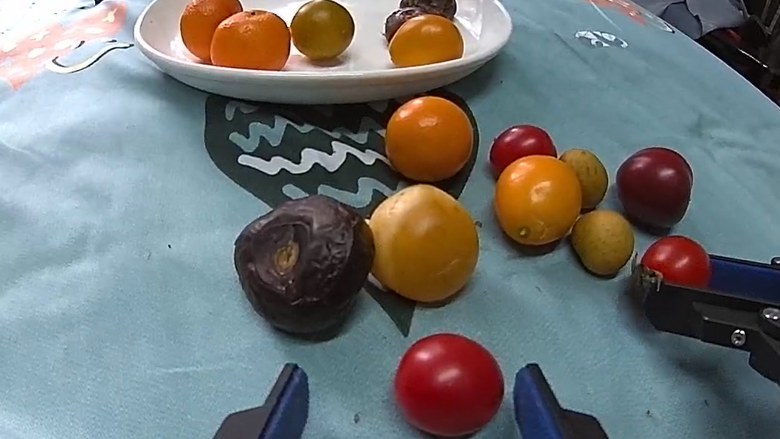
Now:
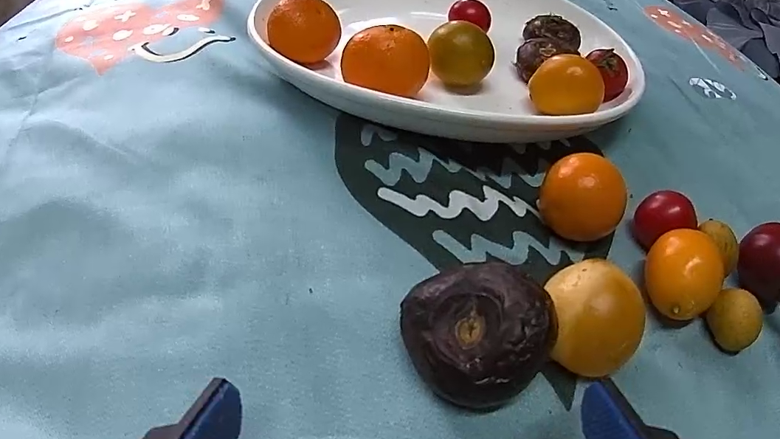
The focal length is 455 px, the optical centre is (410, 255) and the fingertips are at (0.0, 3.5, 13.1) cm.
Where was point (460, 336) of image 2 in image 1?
[279, 263]
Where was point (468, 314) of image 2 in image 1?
[287, 243]
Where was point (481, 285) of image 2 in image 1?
[297, 215]
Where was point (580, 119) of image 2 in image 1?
[430, 69]
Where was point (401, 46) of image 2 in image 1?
[259, 27]
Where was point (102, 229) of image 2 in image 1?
[9, 218]
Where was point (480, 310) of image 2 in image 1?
[296, 238]
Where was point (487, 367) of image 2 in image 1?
[299, 287]
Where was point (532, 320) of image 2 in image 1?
[337, 239]
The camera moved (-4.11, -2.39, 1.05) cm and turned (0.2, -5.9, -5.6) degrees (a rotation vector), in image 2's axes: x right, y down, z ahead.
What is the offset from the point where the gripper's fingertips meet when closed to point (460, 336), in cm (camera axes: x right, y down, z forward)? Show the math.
Same point in image 1: (279, 263)
Lens distortion: small
With the camera's turn undone = (279, 263) rotated by (-0.2, 5.9, 5.6) degrees = (328, 254)
Disparity in x = 328 - 460 = -132 px
Pixels from centre = 328 - 410 = -82 px
Depth = (focal length · move right - pixels from centre · move ahead) / disparity = (455 · (-4.11) - (-82) · 1.05) / (-132) = (-1870.05 - (-86.1)) / (-132) = -1783.95 / (-132) = 13.5 cm
Right of the camera = (x - centre x) · depth / focal length = (460 - 410) · 13.5 / 455 = 1.5 cm
Down from the camera = (y - centre y) · depth / focal length = (336 - 255) · 13.5 / 455 = 2.4 cm
Offset = (right, down, depth) - fingertips = (1.5, 2.4, 13.5) - (0.0, 3.5, 13.1) = (1.5, -1.1, 0.4) cm
Between the fingers? maybe
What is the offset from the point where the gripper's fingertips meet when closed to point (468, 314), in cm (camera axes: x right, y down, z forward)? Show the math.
Same point in image 1: (287, 243)
Lens distortion: small
With the camera's turn undone = (287, 243) rotated by (-0.2, 5.9, 5.6) degrees = (338, 235)
Disparity in x = 338 - 468 = -130 px
Pixels from centre = 338 - 410 = -72 px
Depth = (focal length · move right - pixels from centre · move ahead) / disparity = (455 · (-4.11) - (-72) · 1.05) / (-130) = (-1870.05 - (-75.6)) / (-130) = -1794.45 / (-130) = 13.8 cm
Right of the camera = (x - centre x) · depth / focal length = (468 - 410) · 13.8 / 455 = 1.8 cm
Down from the camera = (y - centre y) · depth / focal length = (314 - 255) · 13.8 / 455 = 1.8 cm
Offset = (right, down, depth) - fingertips = (1.8, 1.8, 13.8) - (0.0, 3.5, 13.1) = (1.8, -1.7, 0.7) cm
Between the fingers? maybe
